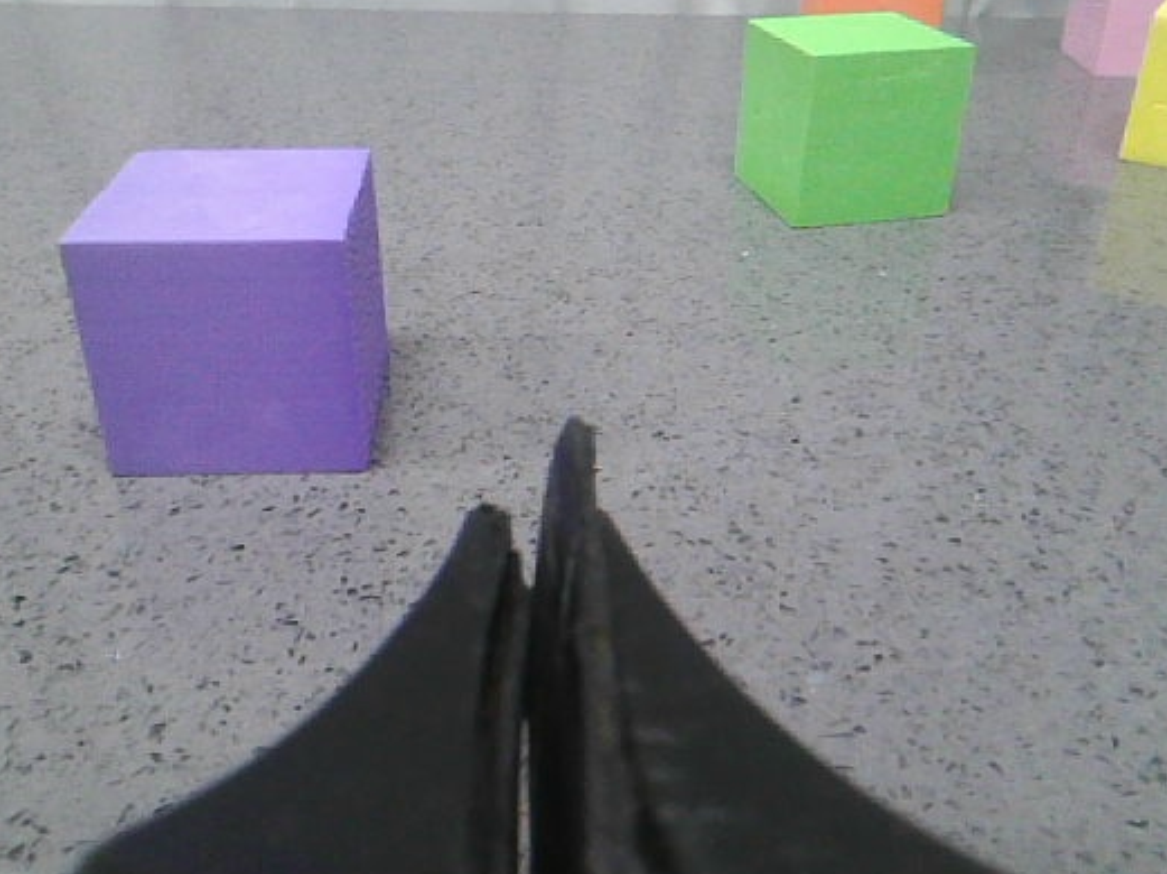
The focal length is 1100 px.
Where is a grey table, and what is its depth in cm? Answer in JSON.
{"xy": [906, 525], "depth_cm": 24.1}
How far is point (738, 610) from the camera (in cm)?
21.6
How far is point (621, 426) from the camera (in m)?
0.276
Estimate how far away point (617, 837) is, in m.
0.068
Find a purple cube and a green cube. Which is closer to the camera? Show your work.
Purple cube: pixel (238, 310), depth ≈ 23.8 cm
Green cube: pixel (850, 115), depth ≈ 37.8 cm
Comparison: 23.8 < 37.8
Closer to the camera: purple cube
